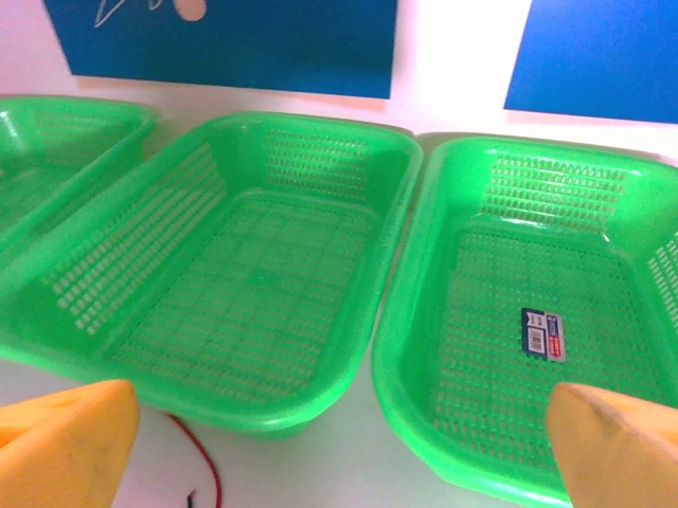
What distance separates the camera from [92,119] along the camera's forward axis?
53.8cm

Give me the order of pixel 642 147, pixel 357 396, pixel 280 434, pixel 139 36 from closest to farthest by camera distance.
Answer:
pixel 280 434
pixel 357 396
pixel 642 147
pixel 139 36

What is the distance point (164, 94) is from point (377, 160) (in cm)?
28.8

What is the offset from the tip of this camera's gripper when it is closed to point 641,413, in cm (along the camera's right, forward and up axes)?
(5.4, -1.9, 0.5)

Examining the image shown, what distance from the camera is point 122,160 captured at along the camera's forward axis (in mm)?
449

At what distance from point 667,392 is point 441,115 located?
1.100 feet

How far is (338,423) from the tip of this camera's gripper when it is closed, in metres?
0.235

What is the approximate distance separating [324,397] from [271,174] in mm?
368

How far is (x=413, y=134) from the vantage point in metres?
0.492

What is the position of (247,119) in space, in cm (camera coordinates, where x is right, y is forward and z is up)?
(-10.9, 50.4, 16.4)

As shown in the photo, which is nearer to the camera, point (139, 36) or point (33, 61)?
point (139, 36)

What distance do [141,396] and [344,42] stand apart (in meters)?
0.393

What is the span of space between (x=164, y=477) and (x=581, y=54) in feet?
1.681

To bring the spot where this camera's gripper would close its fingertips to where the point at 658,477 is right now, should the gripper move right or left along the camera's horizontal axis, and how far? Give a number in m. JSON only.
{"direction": "right", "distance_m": 0.048}

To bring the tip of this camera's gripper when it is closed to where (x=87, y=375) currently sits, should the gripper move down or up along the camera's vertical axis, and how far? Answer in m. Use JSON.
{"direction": "down", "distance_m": 0.035}

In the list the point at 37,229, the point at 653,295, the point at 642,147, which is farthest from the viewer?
the point at 642,147

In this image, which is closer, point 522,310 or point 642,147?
point 522,310

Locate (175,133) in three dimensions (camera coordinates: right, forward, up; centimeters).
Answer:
(-21.9, 56.2, 16.3)

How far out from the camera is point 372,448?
296mm

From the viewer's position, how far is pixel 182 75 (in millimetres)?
506

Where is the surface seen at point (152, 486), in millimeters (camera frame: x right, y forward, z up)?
(-123, 275, -155)

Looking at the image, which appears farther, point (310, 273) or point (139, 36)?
point (139, 36)

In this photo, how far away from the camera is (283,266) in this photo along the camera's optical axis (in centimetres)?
43.7

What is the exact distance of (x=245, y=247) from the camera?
46.1 centimetres

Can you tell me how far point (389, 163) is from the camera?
0.468 meters

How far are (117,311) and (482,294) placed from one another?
340mm

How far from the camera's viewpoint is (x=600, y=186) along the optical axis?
0.440 meters
